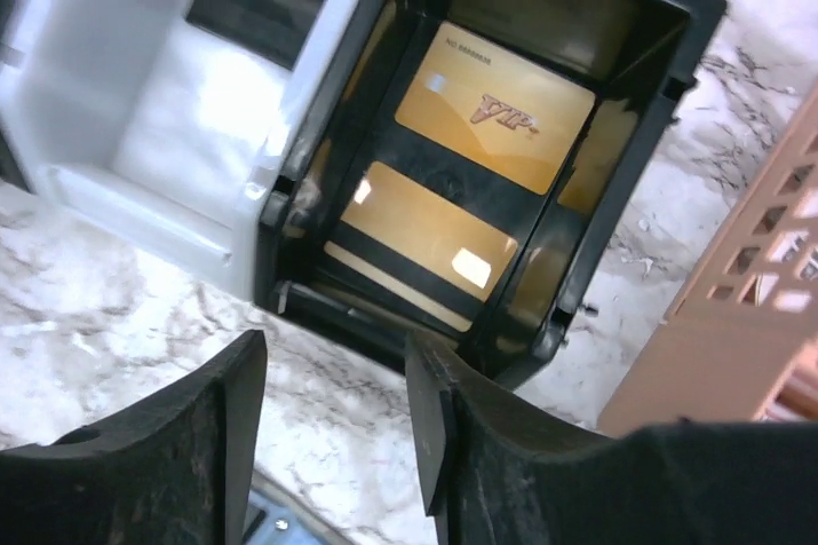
What is the real-world size of the gold card located at (489,103) at its longest? 3.3 inches
Does the gold card located at (489,103) measure less than 1 inch from side to side? Return a boolean. False
How far back from the lens is the gold card located at (489,103)? 9.7 inches
